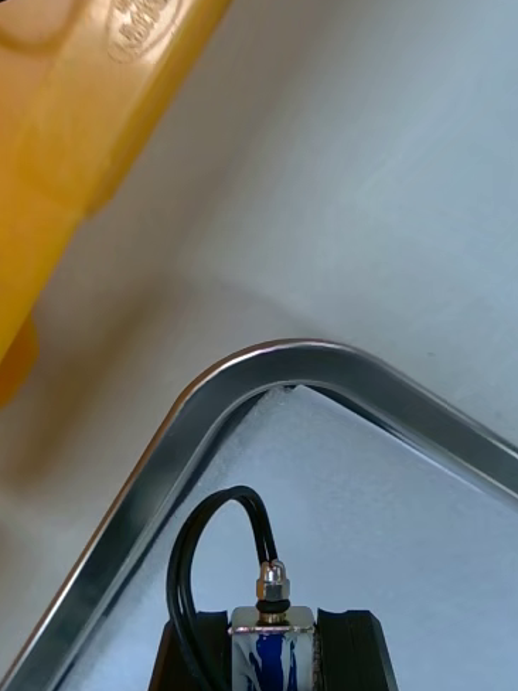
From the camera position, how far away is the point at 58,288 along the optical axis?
167 mm

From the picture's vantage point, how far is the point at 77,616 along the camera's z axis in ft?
0.54

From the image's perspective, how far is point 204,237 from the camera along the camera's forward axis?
0.16m

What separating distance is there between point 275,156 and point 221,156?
0.01 meters

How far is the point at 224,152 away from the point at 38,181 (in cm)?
7.4

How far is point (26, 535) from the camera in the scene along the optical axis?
0.608ft

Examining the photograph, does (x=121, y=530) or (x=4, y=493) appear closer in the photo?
(x=121, y=530)

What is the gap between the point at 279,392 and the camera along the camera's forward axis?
171mm

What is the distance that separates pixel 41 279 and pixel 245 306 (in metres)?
0.08

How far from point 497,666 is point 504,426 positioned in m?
0.09

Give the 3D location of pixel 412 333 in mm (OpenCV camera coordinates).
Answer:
(47, -4, 170)

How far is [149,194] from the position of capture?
0.530 feet

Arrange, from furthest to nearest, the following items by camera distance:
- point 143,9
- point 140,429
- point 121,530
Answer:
point 140,429
point 121,530
point 143,9

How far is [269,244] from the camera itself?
16.5cm

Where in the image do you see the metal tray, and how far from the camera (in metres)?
(279, 356), 0.141 metres

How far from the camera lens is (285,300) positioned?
168 mm

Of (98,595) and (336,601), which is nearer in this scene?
(98,595)

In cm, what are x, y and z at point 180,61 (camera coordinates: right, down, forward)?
(-1.3, -4.8, 9.5)
